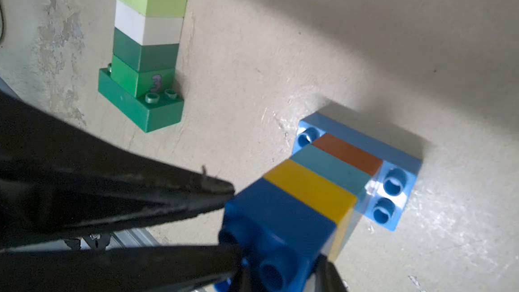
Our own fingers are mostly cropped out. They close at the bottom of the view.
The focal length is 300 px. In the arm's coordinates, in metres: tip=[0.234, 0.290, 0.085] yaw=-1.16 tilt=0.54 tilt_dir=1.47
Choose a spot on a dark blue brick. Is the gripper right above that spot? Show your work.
Dark blue brick: at (278, 220)
Spot straight below the gripper: (286, 287)
Offset right in the picture ≈ -0.003 m
Offset up in the picture ≈ 0.021 m
Picture right, in the arm's axes = (cos(yaw), sin(yaw)) = (cos(-1.16), sin(-1.16)) = (0.399, -0.917)
Picture up, in the arm's axes = (-sin(yaw), cos(yaw)) = (0.917, 0.399)
Move = offset right × picture right + offset up × picture up = -0.003 × (0.399, -0.917) + 0.021 × (0.917, 0.399) = (0.018, 0.011) m
Goal = tip + move = (0.234, 0.290) + (0.018, 0.011) = (0.252, 0.301) m
Length of the move = √(0.018² + 0.011²) = 0.021 m
Lined up (within 0.02 m)? 0.021 ≥ 0.02, so no
